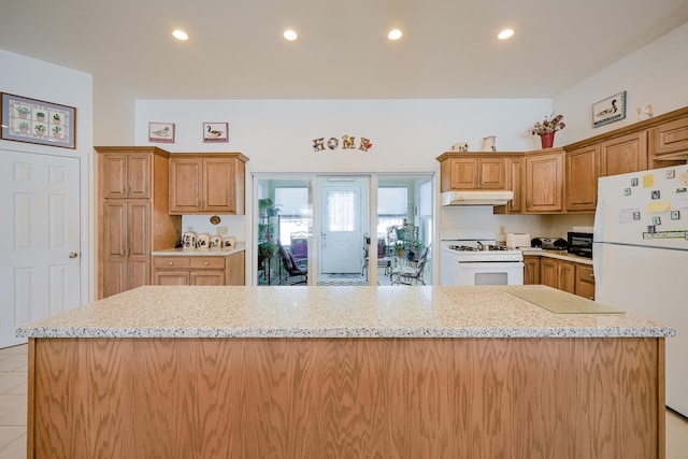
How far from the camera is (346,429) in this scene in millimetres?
1035

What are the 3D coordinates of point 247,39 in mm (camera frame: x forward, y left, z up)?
(2629, 881, 1742)

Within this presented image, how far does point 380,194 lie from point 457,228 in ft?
3.86

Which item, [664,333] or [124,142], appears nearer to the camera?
[664,333]

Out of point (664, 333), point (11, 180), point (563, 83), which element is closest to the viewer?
point (664, 333)

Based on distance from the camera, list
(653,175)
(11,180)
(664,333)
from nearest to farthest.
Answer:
(664,333) → (653,175) → (11,180)

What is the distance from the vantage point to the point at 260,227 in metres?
4.09

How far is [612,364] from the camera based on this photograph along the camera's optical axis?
103 cm

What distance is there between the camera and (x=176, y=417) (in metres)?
1.04

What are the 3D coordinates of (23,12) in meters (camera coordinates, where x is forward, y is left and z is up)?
(2.34, 2.62, 1.77)

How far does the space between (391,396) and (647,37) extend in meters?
3.91

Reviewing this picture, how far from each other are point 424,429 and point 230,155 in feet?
11.4

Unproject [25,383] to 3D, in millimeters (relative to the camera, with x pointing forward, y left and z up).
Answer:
(2371, 2632, -1270)

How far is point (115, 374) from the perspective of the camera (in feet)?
3.40

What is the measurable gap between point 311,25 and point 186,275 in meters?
2.88

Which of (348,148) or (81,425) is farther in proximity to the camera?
(348,148)

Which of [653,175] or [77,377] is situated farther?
[653,175]

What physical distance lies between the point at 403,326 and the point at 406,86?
331 cm

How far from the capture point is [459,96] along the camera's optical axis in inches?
151

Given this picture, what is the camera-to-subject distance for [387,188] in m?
4.07

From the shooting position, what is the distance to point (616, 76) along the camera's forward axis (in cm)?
309

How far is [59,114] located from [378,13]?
3527 mm

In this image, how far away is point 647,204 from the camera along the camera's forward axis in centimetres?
202
